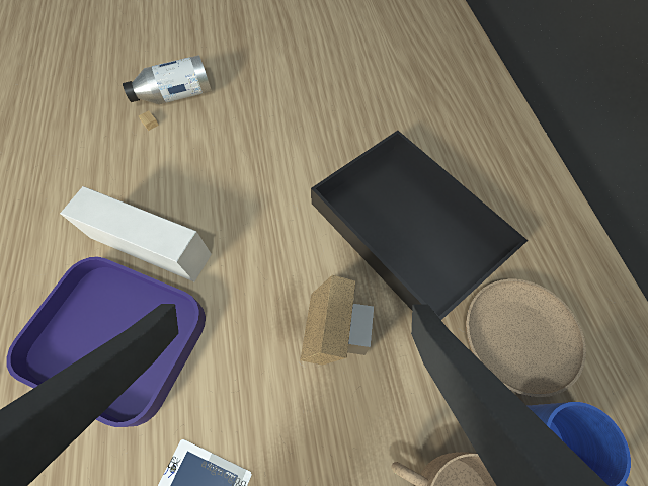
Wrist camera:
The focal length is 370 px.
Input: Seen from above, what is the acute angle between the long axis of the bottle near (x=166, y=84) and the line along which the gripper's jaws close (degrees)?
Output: 22
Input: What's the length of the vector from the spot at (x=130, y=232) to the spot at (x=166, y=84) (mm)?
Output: 276
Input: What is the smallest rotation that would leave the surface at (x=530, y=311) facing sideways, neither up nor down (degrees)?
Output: 88
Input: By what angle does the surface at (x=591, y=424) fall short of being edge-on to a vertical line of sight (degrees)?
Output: 0
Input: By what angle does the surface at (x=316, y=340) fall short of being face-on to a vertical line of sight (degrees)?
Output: 72
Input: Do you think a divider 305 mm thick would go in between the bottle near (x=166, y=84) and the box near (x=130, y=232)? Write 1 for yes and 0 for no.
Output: 0
